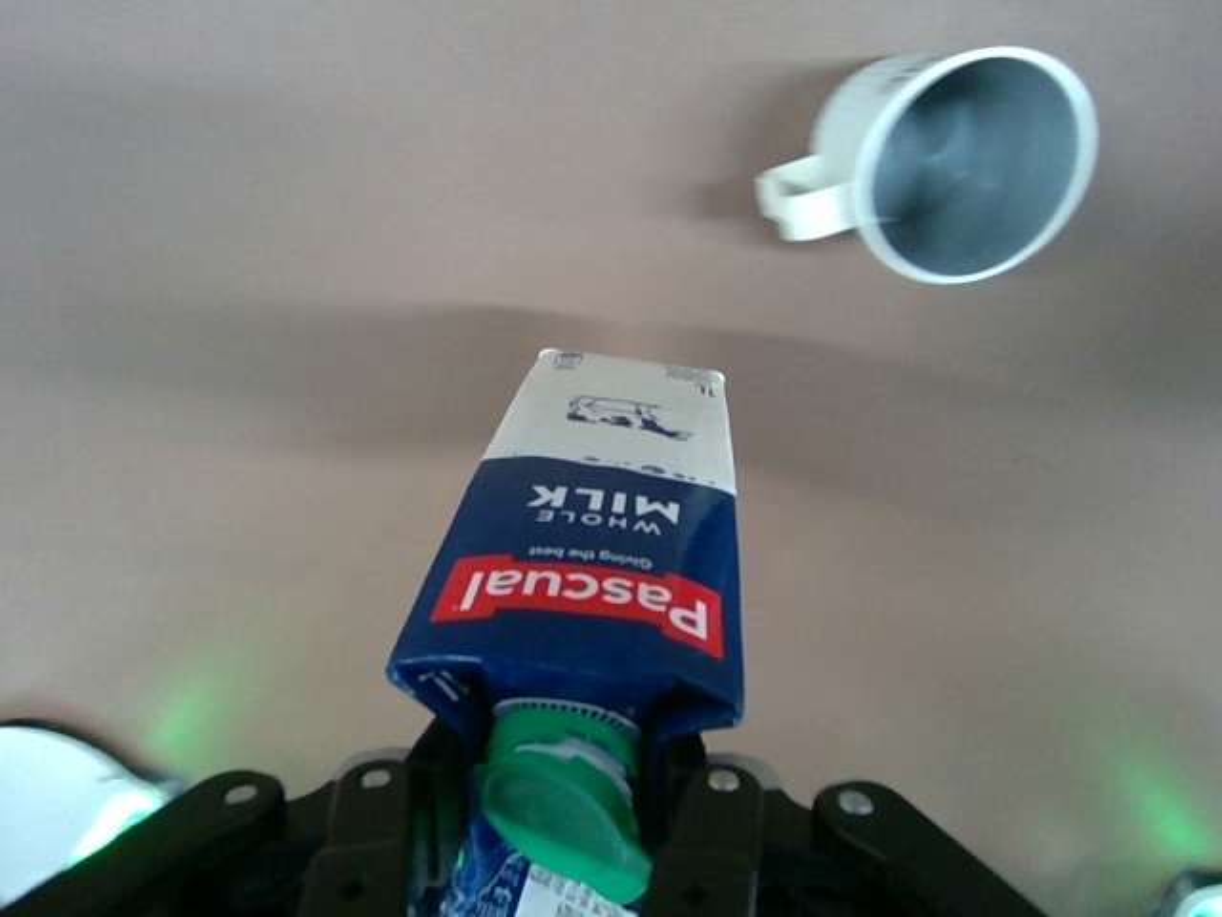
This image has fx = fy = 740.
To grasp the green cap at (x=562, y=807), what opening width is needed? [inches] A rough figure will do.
roughly 1 inch
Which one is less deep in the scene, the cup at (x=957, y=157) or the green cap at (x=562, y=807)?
the green cap
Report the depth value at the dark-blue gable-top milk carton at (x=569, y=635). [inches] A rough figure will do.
roughly 5 inches
